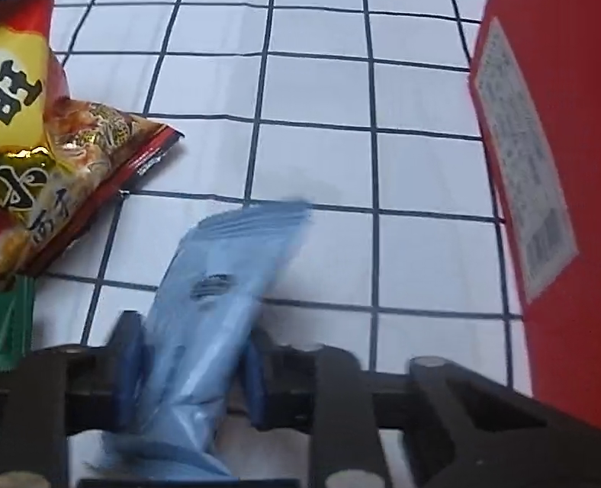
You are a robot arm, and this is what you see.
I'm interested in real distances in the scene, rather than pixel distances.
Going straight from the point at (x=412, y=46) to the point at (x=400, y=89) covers 3.0 cm.
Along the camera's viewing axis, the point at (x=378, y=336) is 18.4 cm out.
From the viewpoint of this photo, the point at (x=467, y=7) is 26.8 cm away.
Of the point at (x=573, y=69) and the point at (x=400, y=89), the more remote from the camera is the point at (x=400, y=89).
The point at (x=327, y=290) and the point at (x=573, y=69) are 10.6 cm apart.
